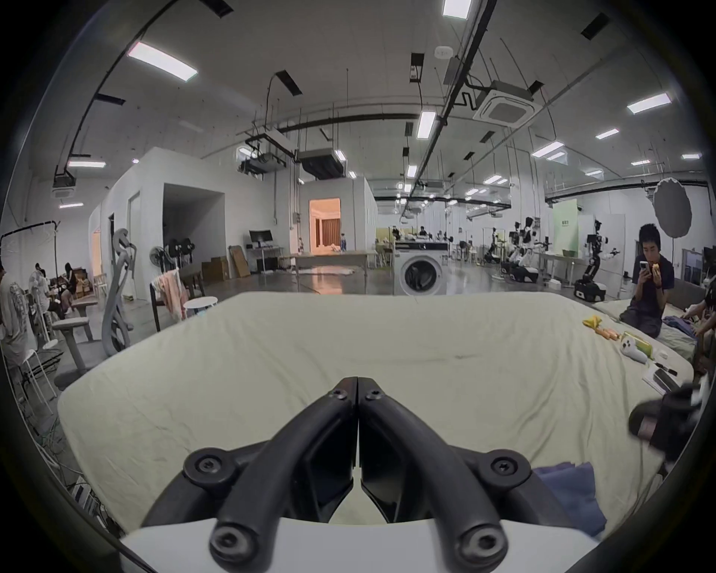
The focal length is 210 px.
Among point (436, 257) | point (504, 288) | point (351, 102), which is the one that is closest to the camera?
point (436, 257)

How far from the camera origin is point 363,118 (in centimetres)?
378.1

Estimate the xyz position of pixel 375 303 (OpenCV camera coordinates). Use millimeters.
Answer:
(76, 71, 927)

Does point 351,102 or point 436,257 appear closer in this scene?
point 436,257

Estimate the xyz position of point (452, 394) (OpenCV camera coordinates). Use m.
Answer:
(0.182, 0.207, 0.348)

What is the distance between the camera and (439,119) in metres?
3.459

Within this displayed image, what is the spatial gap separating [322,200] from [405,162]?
4.140 m

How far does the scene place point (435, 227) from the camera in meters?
7.557

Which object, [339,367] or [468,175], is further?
[468,175]

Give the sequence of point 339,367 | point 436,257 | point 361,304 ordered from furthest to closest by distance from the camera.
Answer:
1. point 436,257
2. point 361,304
3. point 339,367

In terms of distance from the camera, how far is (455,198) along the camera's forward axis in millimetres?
7294

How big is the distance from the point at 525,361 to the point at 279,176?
7519mm

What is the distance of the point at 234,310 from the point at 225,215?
5178 mm

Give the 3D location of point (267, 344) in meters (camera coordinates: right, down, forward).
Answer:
(-0.252, 0.159, 0.540)

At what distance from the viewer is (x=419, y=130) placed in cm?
378.1

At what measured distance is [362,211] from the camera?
679.8 centimetres

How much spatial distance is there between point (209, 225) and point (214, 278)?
1484mm

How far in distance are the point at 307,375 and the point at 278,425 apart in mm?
145

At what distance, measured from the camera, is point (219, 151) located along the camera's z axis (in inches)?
223.79

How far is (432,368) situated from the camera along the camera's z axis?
0.436m

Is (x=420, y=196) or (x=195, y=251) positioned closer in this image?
(x=195, y=251)

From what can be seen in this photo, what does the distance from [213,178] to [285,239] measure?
10.010 feet

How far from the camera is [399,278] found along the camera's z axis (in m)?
2.222
